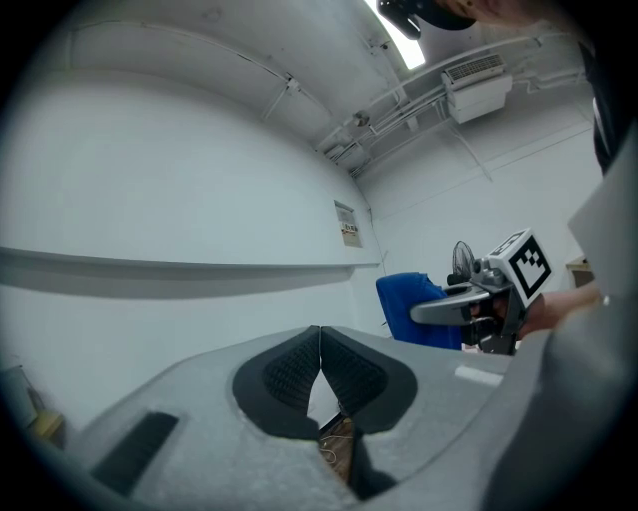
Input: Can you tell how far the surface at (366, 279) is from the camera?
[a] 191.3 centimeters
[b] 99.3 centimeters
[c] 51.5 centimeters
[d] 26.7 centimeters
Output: a
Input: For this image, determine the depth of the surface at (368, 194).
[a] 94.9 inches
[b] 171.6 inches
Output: a
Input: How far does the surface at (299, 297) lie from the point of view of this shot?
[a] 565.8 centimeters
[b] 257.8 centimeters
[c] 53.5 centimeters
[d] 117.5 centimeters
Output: d
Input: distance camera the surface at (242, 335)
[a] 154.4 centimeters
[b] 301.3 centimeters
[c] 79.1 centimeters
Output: c
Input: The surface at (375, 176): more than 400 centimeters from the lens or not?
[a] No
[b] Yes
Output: a
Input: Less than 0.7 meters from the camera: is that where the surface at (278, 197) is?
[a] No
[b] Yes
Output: a
